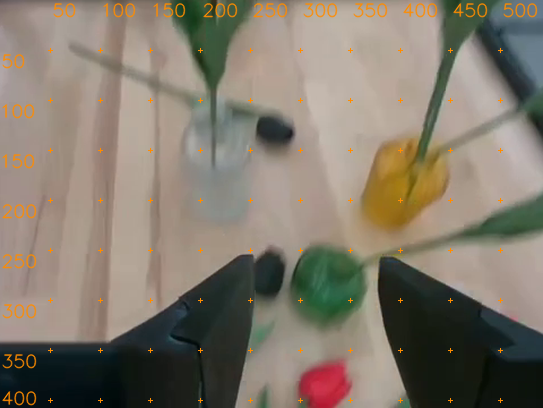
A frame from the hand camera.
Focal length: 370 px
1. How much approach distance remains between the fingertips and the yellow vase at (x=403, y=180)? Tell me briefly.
Around 21.9 centimeters forward.
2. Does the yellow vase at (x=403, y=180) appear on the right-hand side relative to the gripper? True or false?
True
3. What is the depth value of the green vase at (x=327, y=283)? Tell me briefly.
29.3 centimeters from the camera.
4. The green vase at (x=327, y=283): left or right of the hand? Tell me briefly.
Going by the photo, right.
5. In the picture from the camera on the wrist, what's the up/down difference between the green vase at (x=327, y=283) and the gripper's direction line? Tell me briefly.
10.5 centimeters down relative to the gripper axis.
